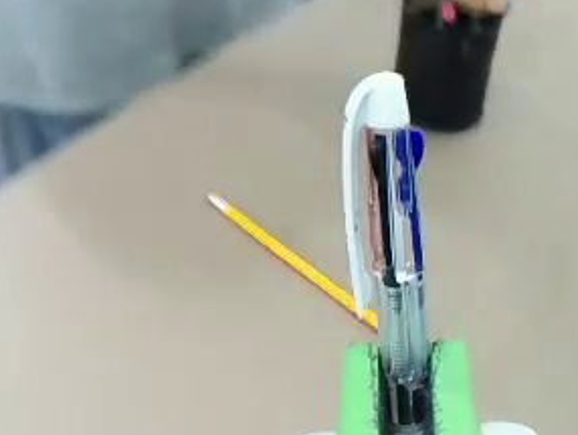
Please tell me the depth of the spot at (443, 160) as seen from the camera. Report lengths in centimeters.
54.9
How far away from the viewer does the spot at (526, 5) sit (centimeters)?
71.7
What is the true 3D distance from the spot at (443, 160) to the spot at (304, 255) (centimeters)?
14.4
